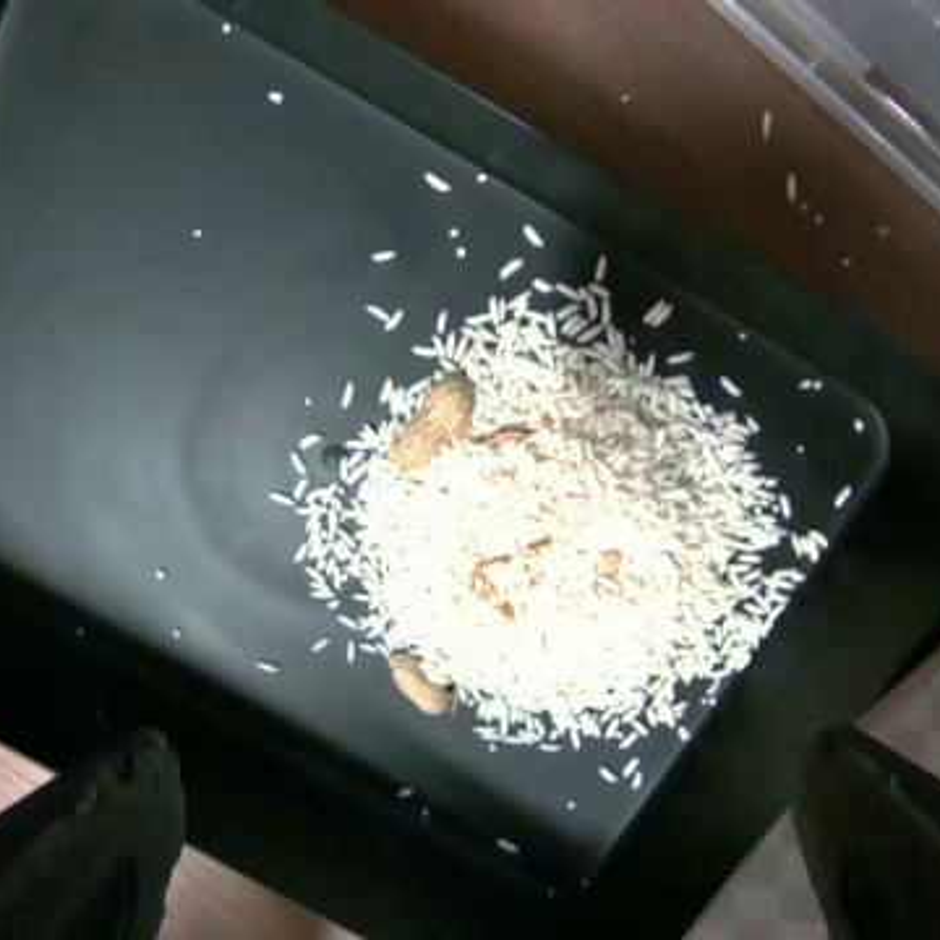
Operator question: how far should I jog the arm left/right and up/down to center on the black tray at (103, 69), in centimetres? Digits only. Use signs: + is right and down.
-9.3, -7.0
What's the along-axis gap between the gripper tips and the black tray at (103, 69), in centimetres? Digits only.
16.0
